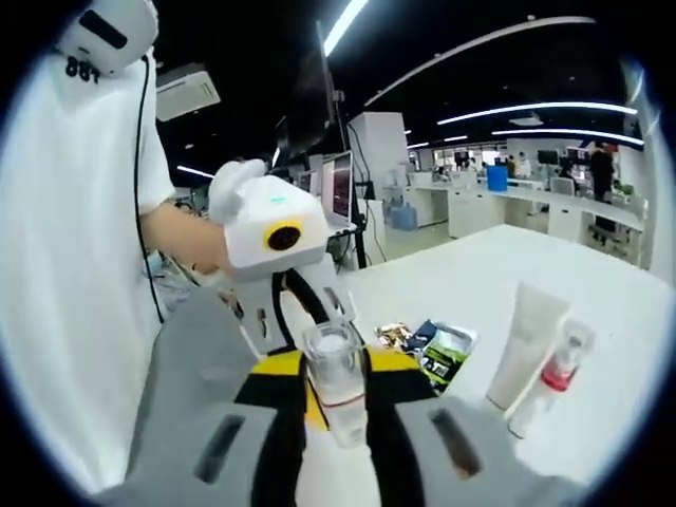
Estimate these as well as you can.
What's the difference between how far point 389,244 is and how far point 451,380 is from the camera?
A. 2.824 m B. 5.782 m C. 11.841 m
A
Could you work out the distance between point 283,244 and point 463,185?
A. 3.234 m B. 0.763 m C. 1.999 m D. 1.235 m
A
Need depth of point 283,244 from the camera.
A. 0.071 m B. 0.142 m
B
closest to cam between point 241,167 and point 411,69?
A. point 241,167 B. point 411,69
A
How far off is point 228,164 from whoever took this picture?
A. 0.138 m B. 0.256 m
A
